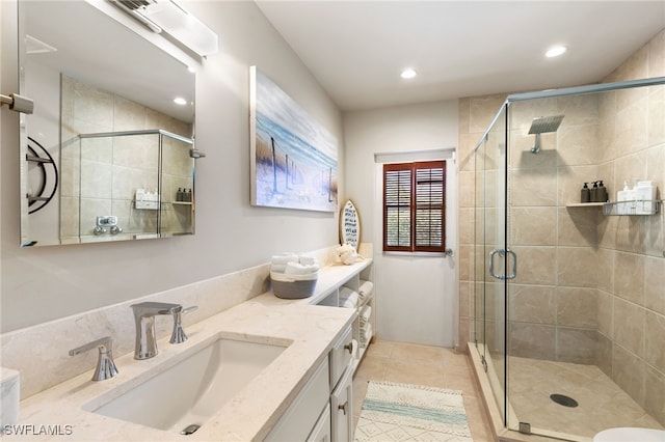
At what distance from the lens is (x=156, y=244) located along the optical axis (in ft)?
3.40

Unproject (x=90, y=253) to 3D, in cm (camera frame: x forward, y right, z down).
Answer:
(83, -67, 9)

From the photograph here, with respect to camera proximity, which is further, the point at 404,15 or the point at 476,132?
the point at 476,132

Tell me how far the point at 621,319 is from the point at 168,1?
3194 mm

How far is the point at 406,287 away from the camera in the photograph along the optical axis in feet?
10.3

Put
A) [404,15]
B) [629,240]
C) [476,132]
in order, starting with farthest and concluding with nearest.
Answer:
[476,132] → [629,240] → [404,15]

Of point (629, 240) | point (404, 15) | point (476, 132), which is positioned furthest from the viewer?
point (476, 132)

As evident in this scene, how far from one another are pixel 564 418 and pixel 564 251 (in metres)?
1.24

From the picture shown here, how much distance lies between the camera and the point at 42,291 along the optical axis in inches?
28.5

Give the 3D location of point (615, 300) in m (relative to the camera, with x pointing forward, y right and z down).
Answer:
(2.20, 2.09, 0.59)

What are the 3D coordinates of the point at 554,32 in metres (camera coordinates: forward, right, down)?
(1.91, 1.42, -1.20)

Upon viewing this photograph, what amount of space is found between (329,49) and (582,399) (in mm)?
2947

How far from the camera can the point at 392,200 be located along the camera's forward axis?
3201mm

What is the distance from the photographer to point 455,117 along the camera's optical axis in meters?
2.96

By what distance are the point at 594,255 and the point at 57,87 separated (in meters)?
3.26

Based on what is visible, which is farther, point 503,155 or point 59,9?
point 503,155

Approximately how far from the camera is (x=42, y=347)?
70 centimetres

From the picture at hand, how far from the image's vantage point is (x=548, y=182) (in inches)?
95.2

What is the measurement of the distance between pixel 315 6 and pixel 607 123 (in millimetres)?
2250

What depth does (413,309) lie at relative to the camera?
3129 millimetres

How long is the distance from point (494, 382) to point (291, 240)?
5.84 ft

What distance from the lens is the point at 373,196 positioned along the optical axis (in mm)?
3215

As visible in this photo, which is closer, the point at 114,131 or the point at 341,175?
the point at 114,131
